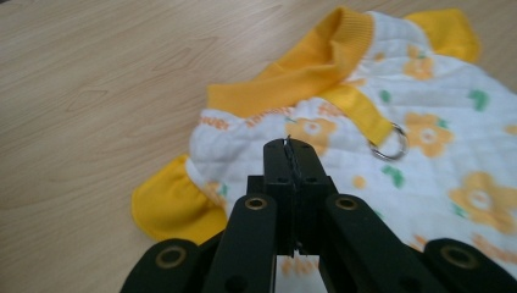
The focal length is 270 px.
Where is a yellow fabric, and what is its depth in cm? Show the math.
Location: (444, 25)
Endpoints: (432, 46), (465, 17)
Apparent size = sqrt((465 - 432)^2 + (46 - 17)^2) = 44 px
Actual size: about 3.3 cm
Depth = focal length * actual size / apparent size = 270 * 3.3 / 44 = 20.2 cm
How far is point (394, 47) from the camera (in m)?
0.18
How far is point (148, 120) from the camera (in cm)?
18.7
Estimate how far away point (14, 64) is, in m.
0.22
